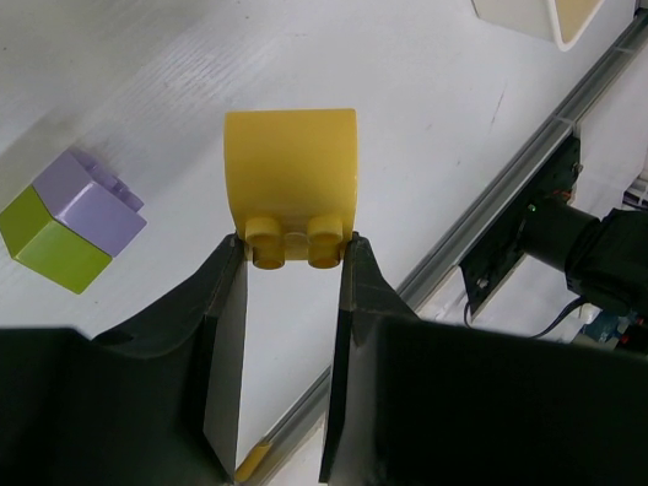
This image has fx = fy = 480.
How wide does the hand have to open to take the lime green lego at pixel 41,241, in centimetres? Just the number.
1.9
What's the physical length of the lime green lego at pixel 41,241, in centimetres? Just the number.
4.2
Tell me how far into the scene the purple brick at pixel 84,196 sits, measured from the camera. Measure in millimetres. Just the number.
171
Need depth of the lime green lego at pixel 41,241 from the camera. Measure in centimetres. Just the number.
16.8
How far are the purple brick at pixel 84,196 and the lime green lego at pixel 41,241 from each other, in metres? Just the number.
0.021
